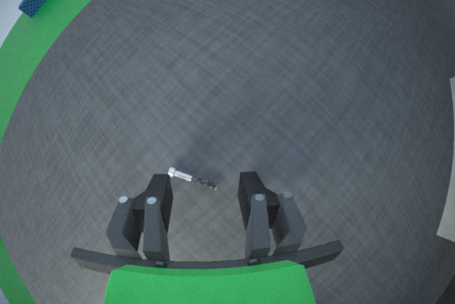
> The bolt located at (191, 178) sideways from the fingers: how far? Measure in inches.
left 0.4 inches
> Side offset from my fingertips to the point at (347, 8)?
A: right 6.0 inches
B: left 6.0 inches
A
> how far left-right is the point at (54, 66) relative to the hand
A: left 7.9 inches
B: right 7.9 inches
A
